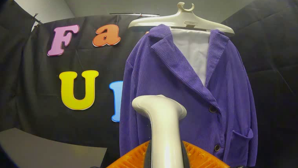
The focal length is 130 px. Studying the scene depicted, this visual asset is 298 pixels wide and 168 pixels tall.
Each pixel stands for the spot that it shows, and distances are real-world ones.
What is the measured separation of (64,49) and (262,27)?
1.508 m

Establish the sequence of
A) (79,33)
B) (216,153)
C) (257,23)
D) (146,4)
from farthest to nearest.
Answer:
(146,4), (79,33), (257,23), (216,153)

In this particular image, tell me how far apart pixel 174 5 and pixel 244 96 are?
2986mm

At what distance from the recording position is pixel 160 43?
0.329 m

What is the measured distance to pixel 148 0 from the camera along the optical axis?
2.233 m

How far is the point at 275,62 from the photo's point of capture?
47.6cm

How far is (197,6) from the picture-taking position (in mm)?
2328

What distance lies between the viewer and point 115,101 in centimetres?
90.9

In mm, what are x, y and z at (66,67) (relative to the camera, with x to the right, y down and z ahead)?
(-659, -147, 868)

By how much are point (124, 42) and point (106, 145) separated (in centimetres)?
93.9

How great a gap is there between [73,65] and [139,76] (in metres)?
0.820

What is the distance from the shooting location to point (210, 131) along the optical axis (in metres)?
0.291

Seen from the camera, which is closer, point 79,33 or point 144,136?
point 144,136

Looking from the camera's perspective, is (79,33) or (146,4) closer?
(79,33)

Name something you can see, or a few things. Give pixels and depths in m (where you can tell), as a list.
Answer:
- cream hanger (181, 19)
- black booth wall (289, 68)
- purple corduroy jacket (183, 96): 0.317 m

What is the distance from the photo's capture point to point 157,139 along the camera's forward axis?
0.119 m

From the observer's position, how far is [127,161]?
0.093 m

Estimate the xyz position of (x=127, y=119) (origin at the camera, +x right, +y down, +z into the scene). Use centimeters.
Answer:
(-5.8, 10.6, 32.8)
